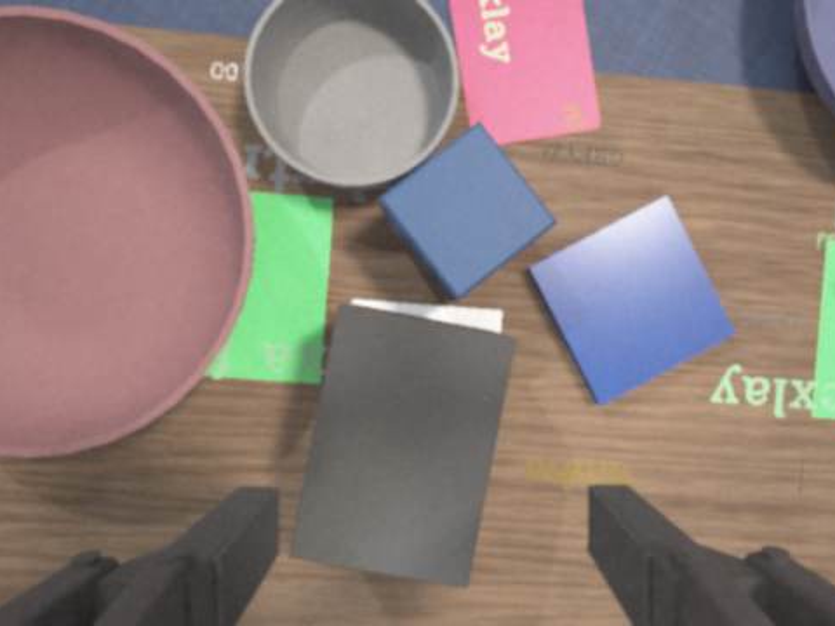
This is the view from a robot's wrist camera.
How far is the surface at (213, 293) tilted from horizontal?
~38 deg
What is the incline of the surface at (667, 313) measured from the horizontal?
~0 deg
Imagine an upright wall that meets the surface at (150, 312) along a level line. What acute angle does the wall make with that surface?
~89 deg
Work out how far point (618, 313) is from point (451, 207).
~88 mm
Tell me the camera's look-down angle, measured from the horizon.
~89 deg
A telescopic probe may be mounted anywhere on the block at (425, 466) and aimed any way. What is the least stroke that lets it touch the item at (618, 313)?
~24 mm
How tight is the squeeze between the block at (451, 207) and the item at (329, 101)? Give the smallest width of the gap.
~4 mm
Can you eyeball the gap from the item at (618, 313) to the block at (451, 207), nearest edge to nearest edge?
~9 mm
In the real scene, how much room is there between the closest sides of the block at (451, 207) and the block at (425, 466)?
~8 mm
